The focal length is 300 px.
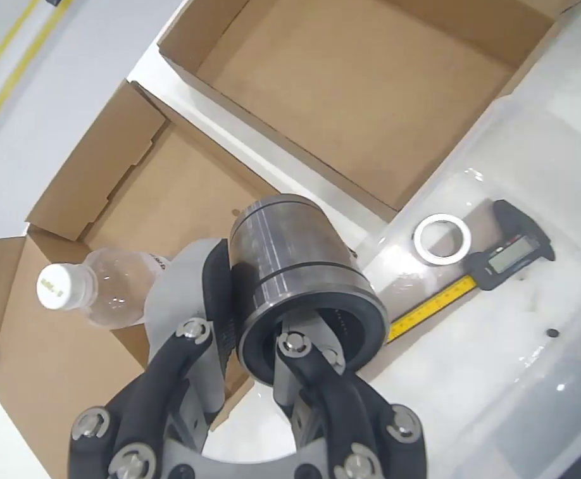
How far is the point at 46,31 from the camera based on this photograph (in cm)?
154.4

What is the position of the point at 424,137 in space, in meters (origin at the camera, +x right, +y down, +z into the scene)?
(0.137, -0.104, 0.338)

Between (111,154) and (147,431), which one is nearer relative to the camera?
(147,431)

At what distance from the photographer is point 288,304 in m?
0.101

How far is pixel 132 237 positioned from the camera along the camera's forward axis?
1.206 ft

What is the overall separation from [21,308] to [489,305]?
537 mm

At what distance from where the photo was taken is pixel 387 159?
0.340 meters

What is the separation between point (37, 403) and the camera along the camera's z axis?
0.335 metres

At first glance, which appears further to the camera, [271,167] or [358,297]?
[271,167]

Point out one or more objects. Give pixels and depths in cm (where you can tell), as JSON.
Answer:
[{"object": "dark metal cylindrical bearing", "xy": [298, 281], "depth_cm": 10.3}, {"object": "digital caliper", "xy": [503, 256], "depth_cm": 29.6}, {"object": "clear plastic bottle", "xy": [104, 293]}, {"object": "silver ring", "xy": [442, 238]}]

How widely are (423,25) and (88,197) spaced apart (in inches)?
17.13

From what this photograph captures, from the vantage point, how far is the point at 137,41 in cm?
142.3

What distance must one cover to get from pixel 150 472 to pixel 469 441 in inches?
13.45

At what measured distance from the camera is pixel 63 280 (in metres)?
0.168

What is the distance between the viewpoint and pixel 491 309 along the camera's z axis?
12.03 inches

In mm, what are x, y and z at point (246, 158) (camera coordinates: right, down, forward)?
(-52, -96, 365)

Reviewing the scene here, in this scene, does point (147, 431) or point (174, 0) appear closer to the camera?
point (147, 431)

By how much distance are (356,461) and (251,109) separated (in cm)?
37.4
